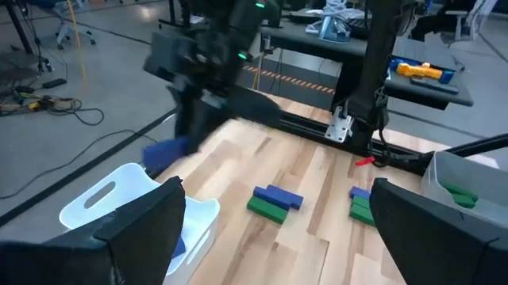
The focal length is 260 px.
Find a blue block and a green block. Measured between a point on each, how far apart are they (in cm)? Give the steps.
Blue block: pixel (357, 191), depth ~ 53.0 cm
Green block: pixel (258, 205), depth ~ 48.0 cm
Gap in the image plane ~ 20.6 cm
Depth gap = 53.0 - 48.0 = 5.0 cm
Total distance = sqrt(gap in the image plane**2 + depth gap**2) = sqrt(20.6**2 + 5.0**2) = 21.2 cm
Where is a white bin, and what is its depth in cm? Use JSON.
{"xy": [135, 184], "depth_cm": 45.4}
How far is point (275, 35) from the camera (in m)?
0.994
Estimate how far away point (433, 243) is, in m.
0.072
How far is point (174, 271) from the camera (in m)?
0.308
